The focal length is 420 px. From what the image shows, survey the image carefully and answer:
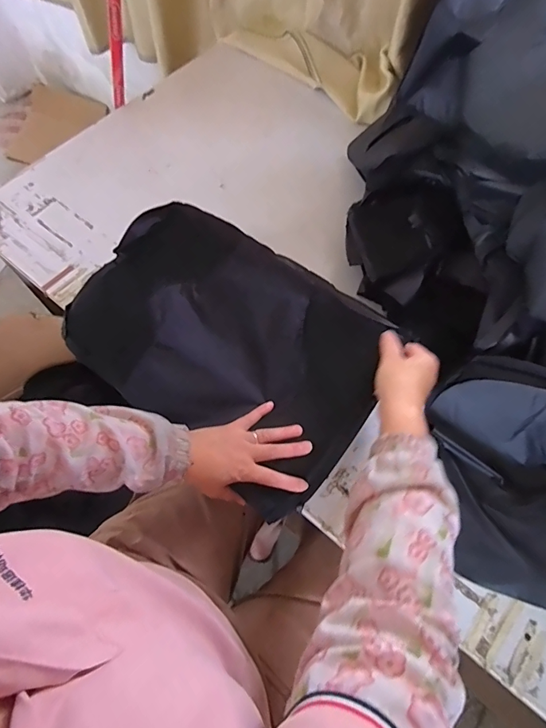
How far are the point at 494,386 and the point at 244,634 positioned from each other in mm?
456

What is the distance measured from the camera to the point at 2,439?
14.48 inches

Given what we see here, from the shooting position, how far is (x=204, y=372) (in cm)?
57.4

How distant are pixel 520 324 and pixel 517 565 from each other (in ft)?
0.972

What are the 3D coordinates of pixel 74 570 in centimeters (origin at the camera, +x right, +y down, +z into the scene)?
(-14.7, 15.3, 30.8)

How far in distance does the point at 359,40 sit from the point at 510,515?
0.949 metres

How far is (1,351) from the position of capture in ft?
2.888

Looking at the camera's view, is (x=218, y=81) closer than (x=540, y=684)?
No

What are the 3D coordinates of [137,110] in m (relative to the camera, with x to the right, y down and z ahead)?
(-0.289, -0.541, 0.888)

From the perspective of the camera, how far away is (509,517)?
54.0cm

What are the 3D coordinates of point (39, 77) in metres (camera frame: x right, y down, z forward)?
(-1.127, -1.384, 2.010)

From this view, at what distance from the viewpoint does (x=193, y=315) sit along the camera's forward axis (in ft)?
1.894

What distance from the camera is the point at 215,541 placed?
0.571 meters

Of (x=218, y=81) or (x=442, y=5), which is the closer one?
(x=442, y=5)

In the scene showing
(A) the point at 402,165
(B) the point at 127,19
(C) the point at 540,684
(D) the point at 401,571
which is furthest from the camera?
(B) the point at 127,19

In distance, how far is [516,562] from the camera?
515 mm

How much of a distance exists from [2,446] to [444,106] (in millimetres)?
671

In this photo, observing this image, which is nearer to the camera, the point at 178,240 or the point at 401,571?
the point at 401,571

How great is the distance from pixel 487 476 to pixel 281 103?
81.4 cm

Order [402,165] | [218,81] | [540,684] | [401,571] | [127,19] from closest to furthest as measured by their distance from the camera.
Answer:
[401,571], [540,684], [402,165], [218,81], [127,19]

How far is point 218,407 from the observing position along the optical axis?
57.5cm

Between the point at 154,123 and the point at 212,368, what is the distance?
1.979 ft

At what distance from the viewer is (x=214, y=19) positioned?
3.448 feet
